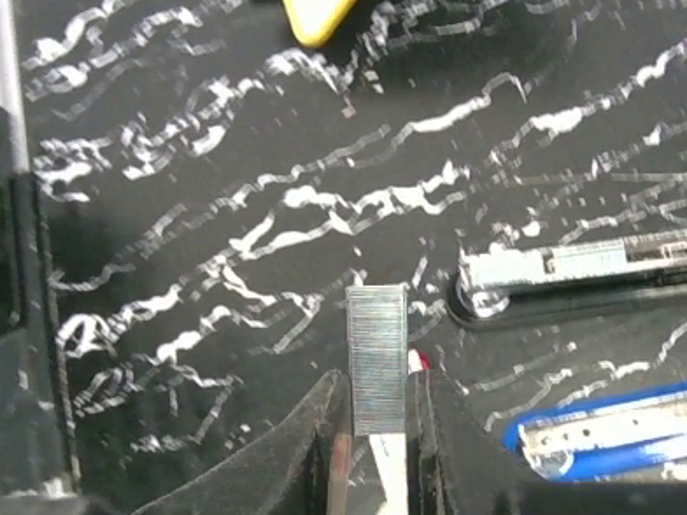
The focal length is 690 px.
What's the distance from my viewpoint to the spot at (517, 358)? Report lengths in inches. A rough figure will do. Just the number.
14
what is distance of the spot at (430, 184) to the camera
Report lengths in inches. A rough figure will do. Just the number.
16
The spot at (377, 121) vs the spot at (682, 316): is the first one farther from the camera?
Yes
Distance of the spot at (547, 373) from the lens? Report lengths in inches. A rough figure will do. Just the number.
13
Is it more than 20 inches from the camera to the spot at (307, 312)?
No
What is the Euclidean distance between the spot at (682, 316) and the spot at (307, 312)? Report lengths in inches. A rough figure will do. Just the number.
8
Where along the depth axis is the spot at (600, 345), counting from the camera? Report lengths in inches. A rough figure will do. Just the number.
13
